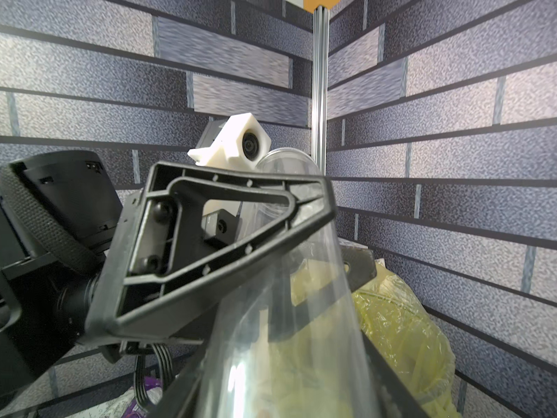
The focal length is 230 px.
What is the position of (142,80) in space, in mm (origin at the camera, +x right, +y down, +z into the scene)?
(-297, -260, 517)

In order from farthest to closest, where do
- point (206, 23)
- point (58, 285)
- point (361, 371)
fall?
point (206, 23)
point (58, 285)
point (361, 371)

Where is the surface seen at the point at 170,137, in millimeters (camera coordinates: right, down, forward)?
(-255, -158, 558)

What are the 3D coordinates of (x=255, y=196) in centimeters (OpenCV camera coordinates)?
(-1.0, -0.5, 10.2)

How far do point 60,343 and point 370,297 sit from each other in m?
0.417

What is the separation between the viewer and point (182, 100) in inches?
22.04

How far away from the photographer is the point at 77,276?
149mm

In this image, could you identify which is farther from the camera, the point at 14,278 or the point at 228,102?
the point at 228,102

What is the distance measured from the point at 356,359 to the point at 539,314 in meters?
0.488

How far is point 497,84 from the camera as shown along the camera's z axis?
15.20 inches

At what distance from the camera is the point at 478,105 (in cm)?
40.9

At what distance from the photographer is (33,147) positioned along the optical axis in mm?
451

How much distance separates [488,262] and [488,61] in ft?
1.070

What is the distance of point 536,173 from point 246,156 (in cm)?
46.0

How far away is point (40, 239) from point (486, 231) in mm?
577

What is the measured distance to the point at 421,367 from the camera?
1.106 ft

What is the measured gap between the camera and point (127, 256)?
10.0 centimetres

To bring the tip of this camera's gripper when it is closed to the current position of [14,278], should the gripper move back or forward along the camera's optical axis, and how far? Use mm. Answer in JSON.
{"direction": "forward", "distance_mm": 36}

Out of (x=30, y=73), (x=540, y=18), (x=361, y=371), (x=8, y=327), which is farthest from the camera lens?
(x=30, y=73)

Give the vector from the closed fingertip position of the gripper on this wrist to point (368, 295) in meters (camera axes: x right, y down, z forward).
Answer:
(0.164, 0.097, 0.330)

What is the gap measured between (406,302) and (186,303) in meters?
0.407

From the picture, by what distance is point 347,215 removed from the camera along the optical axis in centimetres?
69.3

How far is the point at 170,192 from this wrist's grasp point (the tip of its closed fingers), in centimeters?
7.7

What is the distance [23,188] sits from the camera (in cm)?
12.9

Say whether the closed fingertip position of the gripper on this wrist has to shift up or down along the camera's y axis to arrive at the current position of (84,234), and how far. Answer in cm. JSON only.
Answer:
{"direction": "up", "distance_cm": 3.7}

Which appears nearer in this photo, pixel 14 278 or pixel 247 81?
pixel 14 278
